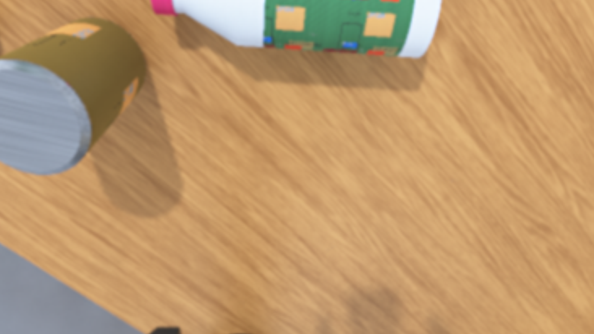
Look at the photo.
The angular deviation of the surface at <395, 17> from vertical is 87 degrees.
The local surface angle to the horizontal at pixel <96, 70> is 90 degrees.
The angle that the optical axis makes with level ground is 62 degrees.
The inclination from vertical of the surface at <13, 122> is 90 degrees.
